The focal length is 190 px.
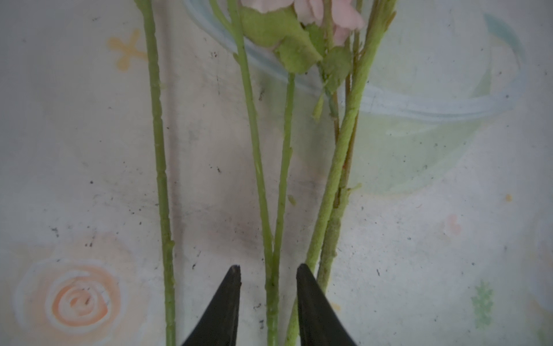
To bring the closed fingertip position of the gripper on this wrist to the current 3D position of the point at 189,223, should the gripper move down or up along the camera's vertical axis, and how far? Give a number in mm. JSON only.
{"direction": "up", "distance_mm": 19}

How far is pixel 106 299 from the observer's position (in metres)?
0.108

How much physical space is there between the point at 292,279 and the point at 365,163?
0.090m

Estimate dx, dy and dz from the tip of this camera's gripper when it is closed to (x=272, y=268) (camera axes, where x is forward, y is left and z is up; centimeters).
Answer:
(3.0, -0.3, -1.0)

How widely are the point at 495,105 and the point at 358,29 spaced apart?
0.150 metres

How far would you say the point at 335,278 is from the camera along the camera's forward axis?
0.433 feet

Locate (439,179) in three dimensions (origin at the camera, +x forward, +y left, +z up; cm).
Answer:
(14.9, -13.1, -0.9)

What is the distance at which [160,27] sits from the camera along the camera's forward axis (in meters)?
0.115

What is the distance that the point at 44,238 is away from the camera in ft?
0.338

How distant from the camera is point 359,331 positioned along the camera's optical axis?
0.135 meters

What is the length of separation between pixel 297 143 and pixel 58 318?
0.528ft

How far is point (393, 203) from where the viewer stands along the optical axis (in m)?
0.141

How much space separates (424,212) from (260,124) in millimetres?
137

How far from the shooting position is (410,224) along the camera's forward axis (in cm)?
14.4

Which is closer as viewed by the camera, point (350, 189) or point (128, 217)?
point (128, 217)

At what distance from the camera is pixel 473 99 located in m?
0.156

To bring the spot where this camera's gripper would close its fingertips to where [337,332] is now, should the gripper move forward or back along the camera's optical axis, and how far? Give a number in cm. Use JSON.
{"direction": "back", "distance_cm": 3.6}

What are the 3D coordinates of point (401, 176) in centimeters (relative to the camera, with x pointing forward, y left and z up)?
(14.3, -9.8, -0.7)

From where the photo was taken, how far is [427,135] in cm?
14.8

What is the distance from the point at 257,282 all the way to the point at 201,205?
0.057 metres

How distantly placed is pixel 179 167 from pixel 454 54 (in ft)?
0.725

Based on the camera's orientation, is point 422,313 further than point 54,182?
Yes

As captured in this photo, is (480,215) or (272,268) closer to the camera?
(272,268)

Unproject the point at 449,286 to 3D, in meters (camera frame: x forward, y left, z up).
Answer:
(0.149, -0.138, -0.086)

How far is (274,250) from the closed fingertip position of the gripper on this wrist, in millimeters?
30
